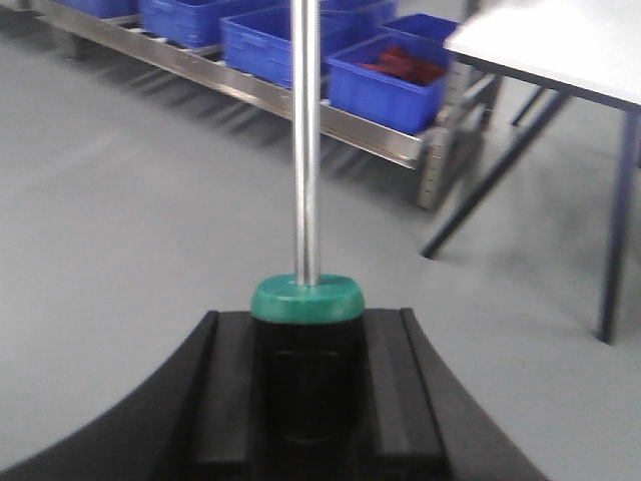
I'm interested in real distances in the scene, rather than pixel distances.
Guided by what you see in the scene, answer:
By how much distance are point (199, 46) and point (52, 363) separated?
1247mm

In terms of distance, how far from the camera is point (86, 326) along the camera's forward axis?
4.446 ft

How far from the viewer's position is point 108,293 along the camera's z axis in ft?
4.739

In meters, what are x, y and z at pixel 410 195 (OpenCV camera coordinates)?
(0.383, -0.087, 1.875)

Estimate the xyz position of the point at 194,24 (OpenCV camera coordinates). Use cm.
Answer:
(-42.7, -72.6, 186.0)

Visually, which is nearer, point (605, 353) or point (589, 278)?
point (605, 353)

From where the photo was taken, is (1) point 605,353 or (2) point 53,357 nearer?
(2) point 53,357

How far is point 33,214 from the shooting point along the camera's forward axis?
5.487 ft

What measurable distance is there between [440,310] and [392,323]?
1443 mm

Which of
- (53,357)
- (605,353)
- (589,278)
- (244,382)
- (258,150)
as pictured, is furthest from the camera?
(258,150)

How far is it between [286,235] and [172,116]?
2.970 feet

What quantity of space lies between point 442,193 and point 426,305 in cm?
56.5

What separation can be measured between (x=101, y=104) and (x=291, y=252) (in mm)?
1240

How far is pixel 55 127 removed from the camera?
6.788 feet

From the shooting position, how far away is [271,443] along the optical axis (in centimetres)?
9.7

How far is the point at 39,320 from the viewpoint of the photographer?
4.464 ft

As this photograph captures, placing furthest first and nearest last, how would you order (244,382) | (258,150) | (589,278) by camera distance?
(258,150) → (589,278) → (244,382)

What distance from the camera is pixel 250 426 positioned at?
0.080 meters

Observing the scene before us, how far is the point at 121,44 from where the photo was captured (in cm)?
200.6

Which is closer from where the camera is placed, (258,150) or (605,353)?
(605,353)

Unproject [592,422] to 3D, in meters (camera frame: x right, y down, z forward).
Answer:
(0.711, 0.511, 1.250)

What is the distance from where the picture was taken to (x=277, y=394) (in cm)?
10.1
